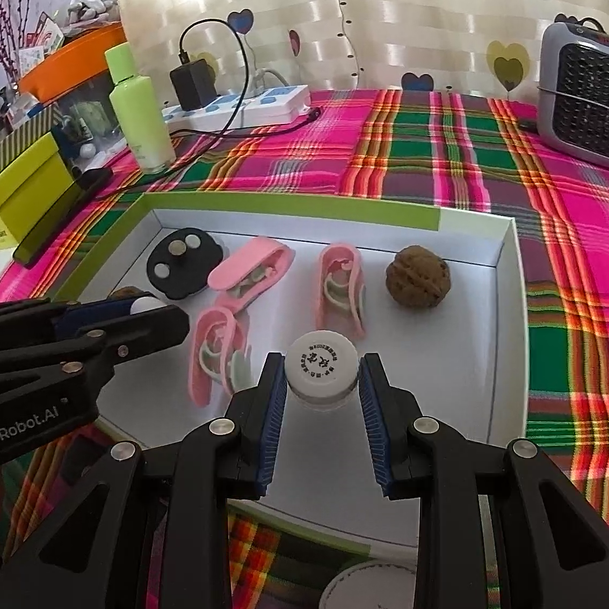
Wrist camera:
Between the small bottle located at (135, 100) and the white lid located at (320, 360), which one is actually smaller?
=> white lid
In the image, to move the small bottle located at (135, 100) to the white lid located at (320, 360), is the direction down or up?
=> down
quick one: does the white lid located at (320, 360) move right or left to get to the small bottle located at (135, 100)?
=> left
